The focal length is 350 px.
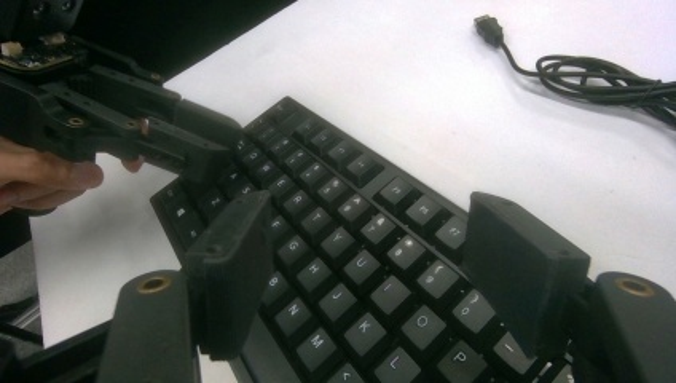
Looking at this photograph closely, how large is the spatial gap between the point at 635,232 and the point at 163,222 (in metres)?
0.260

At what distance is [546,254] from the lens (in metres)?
0.069

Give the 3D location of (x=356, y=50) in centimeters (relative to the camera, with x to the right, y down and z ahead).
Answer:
(1.8, -13.3, 32.2)

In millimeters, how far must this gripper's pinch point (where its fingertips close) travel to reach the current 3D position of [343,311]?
58

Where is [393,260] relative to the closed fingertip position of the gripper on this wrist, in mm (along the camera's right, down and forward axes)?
(17, 23, 45)

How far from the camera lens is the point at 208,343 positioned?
0.225 ft

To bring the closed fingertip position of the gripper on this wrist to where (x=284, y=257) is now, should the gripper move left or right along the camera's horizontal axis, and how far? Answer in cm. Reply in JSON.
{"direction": "left", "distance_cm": 3.5}

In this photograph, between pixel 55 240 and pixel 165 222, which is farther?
pixel 55 240

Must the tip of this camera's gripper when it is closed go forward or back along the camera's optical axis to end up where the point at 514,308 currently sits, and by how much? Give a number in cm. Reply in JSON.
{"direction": "back", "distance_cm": 3.2}

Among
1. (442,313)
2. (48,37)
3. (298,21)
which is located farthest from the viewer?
(298,21)

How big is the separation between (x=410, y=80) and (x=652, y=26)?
16.6 cm

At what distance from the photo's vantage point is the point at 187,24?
1.444 ft

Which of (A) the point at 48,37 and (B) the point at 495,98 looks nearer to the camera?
(A) the point at 48,37

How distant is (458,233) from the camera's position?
0.155m

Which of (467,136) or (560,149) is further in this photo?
(467,136)

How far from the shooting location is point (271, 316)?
6.31 inches

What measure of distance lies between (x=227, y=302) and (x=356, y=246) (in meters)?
0.107

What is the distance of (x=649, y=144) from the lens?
184mm

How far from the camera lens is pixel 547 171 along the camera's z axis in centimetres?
19.0

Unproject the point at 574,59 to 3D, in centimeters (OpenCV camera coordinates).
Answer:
(15.4, -8.6, 22.2)

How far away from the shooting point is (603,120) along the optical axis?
0.201m

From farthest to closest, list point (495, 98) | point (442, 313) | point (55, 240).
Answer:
point (55, 240) → point (495, 98) → point (442, 313)

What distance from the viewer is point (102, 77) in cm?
20.0

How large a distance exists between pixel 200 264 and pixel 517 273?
0.069 m

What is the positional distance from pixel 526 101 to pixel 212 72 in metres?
0.303

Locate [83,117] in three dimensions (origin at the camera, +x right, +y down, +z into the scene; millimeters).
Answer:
(-125, -37, 169)

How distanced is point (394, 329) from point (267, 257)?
0.252 ft
